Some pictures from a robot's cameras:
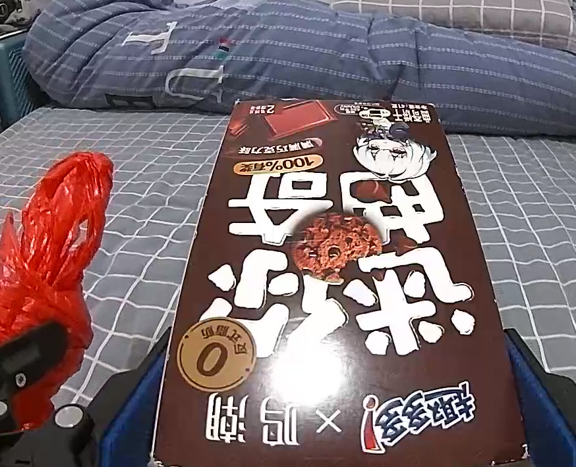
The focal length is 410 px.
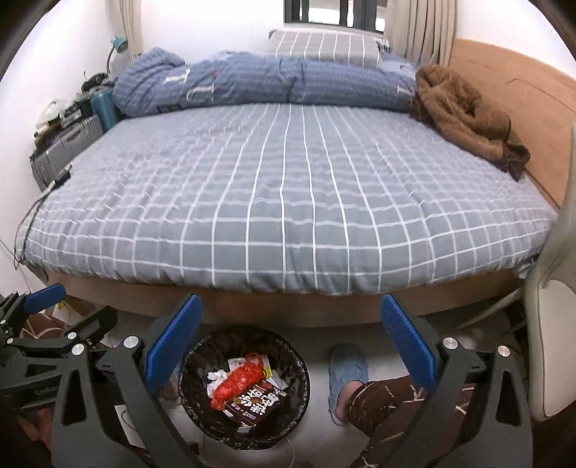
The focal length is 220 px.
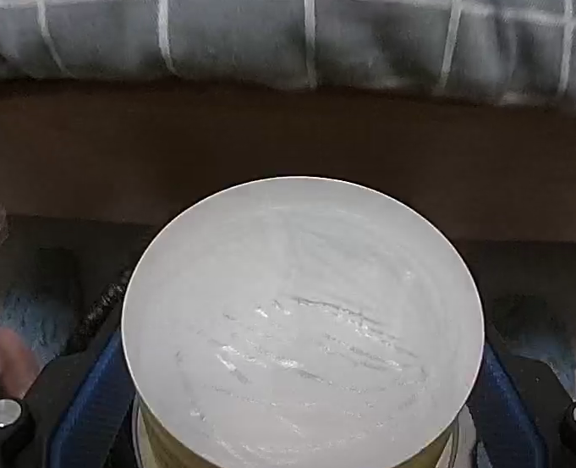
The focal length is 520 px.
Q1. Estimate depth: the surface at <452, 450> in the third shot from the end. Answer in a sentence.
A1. The surface at <452, 450> in the third shot from the end is at a depth of 7.8 centimeters.

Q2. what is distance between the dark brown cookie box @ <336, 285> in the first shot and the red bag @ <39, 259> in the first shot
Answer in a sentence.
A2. Measured point to point, the dark brown cookie box @ <336, 285> in the first shot and the red bag @ <39, 259> in the first shot are 13.4 centimeters apart.

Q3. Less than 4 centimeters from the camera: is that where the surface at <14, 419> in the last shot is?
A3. No

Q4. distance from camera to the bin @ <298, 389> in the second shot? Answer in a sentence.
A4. The distance from the camera to the bin @ <298, 389> in the second shot comes out to 38.8 centimeters.

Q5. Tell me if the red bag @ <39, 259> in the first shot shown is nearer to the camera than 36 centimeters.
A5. Yes

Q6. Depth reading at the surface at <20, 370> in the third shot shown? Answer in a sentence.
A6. The camera is separated from the surface at <20, 370> in the third shot shown by 50.7 centimeters.

